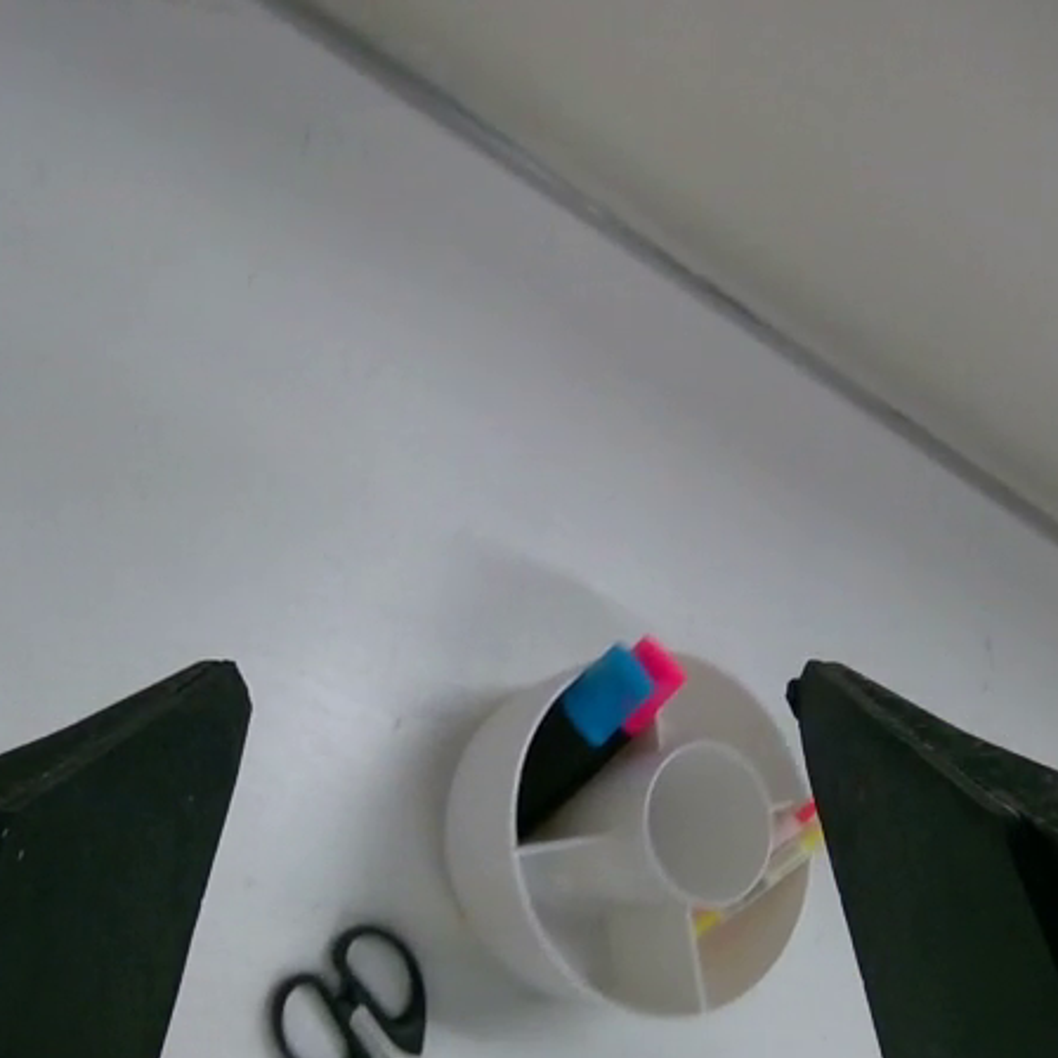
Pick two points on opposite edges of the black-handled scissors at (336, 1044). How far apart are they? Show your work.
Real size ≈ 5.8 cm
Edges: (282, 1057), (422, 1025)
Size in the image = √((422 - 282)² + (1057 - 1025)²) = 144 px
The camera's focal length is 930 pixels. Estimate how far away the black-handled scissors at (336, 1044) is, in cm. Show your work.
Depth = focal length × real size / size in the image = 930 × 5.8 / 144 = 37.5 cm
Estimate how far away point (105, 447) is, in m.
0.40
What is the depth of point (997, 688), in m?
0.64
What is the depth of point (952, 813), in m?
0.09
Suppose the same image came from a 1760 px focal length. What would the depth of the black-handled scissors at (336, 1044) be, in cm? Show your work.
Depth = focal length × real size / size in the image = 1760 × 5.8 / 144 = 70.9 cm
